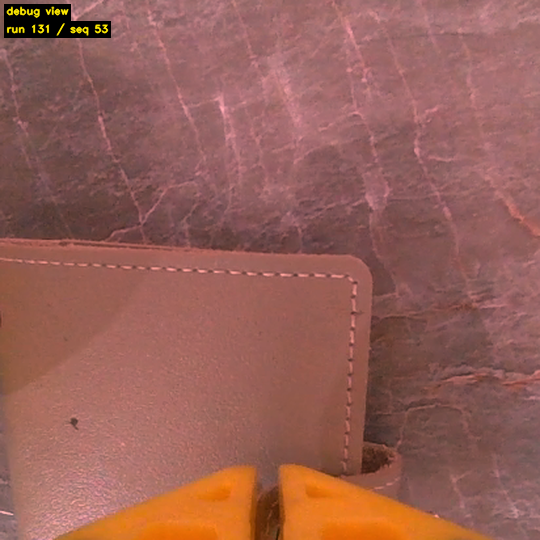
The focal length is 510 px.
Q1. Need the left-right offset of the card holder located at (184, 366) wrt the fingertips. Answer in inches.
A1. left: 0.6 inches

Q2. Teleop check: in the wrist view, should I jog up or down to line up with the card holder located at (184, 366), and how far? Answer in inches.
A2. up: 0.7 inches

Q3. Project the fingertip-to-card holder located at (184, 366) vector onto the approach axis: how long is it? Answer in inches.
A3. 0.5 inches

